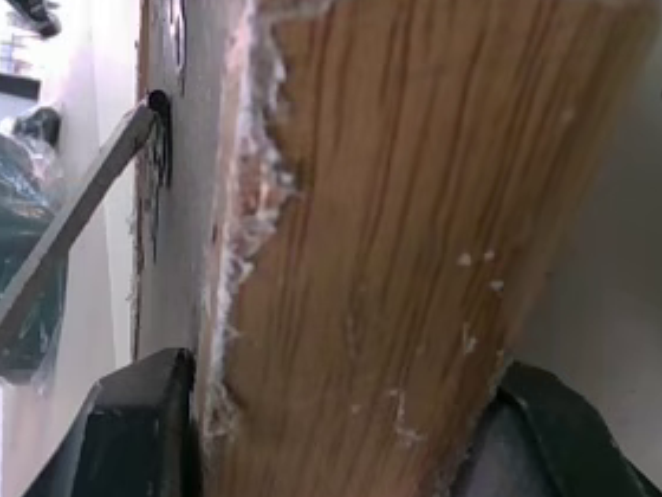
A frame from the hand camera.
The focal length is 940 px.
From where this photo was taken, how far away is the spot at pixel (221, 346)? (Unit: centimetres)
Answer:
around 7.2 centimetres
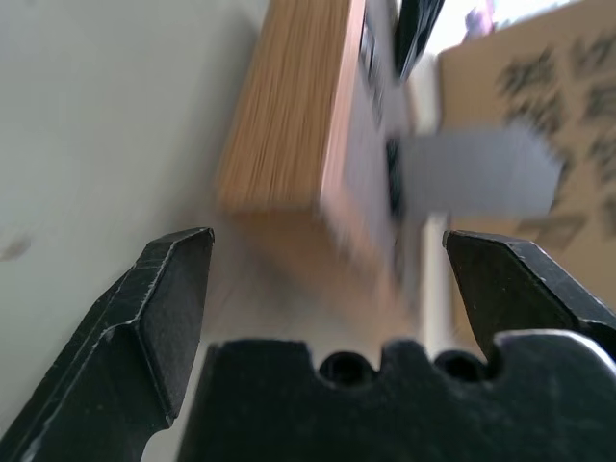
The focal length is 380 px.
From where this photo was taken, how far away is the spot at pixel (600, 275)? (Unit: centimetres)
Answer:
around 25.6 centimetres
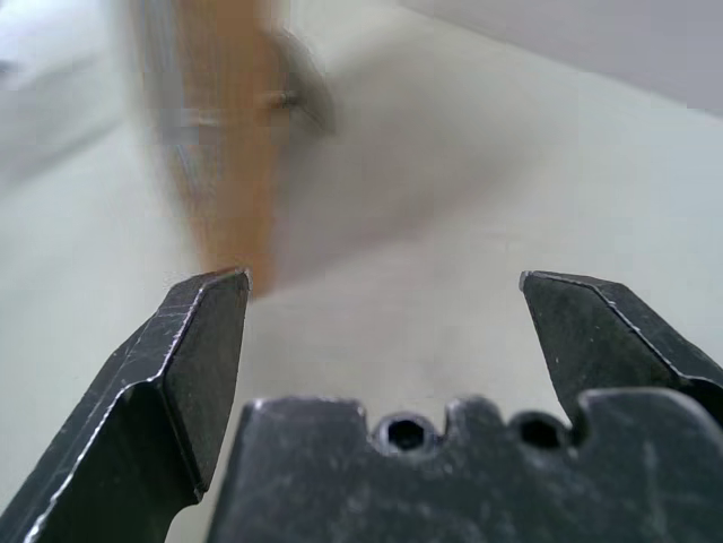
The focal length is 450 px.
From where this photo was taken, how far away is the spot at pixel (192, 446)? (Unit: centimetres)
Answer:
around 6.4 centimetres
